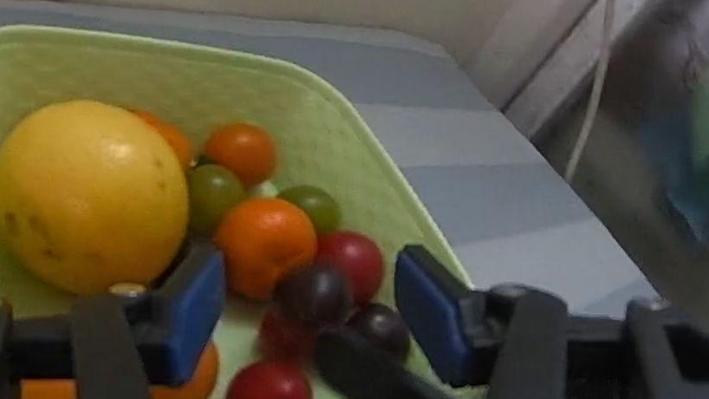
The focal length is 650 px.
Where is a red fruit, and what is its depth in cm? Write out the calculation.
Pixel: (369, 280)
Edges: (329, 234), (379, 288)
Size in pixels = √((379 − 329)² + (288 − 234)²) = 74 px
Actual size ≈ 2.8 cm
Depth = focal length × actual size ÷ size in pixels = 650 × 2.8 ÷ 74 = 24.6 cm
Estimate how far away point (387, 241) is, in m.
0.254
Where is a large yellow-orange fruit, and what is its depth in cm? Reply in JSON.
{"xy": [89, 194], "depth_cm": 16.9}
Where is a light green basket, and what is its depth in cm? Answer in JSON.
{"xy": [12, 73], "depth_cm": 21.6}
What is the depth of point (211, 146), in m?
0.266
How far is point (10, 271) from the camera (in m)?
0.193
